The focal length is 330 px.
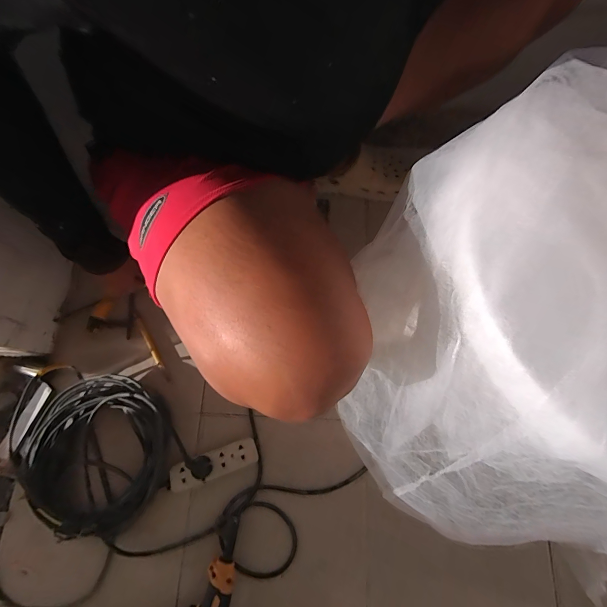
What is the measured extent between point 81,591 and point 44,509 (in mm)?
147

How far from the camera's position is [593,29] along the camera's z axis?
1.833 ft

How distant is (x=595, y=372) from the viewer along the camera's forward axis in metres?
0.186

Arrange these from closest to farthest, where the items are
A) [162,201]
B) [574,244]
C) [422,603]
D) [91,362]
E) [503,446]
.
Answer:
1. [574,244]
2. [503,446]
3. [162,201]
4. [422,603]
5. [91,362]

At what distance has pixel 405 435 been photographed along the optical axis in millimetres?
324

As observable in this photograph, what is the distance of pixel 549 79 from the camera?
0.233 m

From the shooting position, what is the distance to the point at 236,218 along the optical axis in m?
0.258

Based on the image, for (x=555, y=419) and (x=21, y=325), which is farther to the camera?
(x=21, y=325)

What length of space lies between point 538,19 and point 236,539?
0.802 metres

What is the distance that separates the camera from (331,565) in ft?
1.756

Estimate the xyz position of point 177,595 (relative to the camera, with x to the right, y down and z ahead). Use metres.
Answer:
(-0.196, 0.456, 0.513)

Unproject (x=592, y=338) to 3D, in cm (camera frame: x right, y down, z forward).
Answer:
(16.5, 2.0, 18.7)

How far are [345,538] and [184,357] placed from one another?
418 mm

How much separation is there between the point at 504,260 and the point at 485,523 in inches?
9.92

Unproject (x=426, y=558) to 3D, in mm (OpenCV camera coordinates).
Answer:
(188, 390, 503)

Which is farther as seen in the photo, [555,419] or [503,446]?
[503,446]

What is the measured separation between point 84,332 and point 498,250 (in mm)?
674

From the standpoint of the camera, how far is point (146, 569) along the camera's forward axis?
1.715 feet

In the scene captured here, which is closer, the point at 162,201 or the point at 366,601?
the point at 162,201

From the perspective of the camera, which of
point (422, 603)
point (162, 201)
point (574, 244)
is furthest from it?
point (422, 603)

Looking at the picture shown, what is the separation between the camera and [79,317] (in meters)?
0.620

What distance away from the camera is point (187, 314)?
254mm

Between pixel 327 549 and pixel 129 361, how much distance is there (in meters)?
0.480
